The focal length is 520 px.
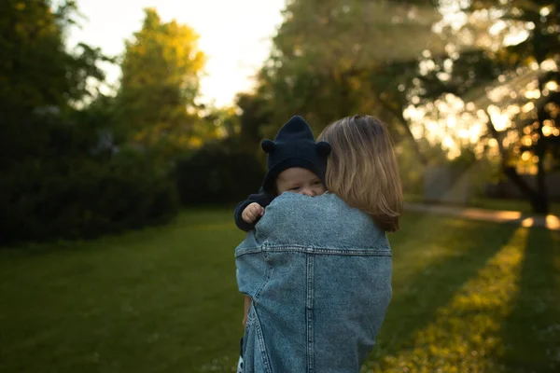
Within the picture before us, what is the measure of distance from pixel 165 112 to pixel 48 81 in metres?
21.0

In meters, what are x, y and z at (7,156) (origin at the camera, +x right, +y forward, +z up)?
(-6.54, 12.55, 0.73)

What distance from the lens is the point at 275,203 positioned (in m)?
1.79

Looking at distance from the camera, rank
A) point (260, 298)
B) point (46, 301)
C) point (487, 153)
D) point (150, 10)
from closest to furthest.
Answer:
point (260, 298) → point (46, 301) → point (487, 153) → point (150, 10)

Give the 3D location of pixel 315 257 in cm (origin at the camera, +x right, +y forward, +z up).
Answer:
(12, 176, -24)

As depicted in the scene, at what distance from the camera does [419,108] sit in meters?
21.8

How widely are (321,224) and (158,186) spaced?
15650 mm

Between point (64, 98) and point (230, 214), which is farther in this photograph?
point (230, 214)

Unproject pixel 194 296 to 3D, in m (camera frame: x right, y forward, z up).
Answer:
(-1.27, 7.74, -1.63)

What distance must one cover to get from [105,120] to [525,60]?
1071 cm

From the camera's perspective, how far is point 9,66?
465 inches

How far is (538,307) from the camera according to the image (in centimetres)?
721

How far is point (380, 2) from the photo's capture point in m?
22.3

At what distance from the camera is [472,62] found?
1964cm

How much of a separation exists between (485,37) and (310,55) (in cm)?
728

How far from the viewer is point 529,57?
30.5ft

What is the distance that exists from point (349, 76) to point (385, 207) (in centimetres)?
2343

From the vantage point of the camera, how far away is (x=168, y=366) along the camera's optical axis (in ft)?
16.3

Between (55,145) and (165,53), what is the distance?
23463 millimetres

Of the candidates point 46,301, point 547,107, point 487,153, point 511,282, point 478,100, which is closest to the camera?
point 46,301

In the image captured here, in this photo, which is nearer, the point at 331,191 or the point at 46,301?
the point at 331,191

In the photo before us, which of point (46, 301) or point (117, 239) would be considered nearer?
point (46, 301)

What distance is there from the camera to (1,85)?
11758 millimetres
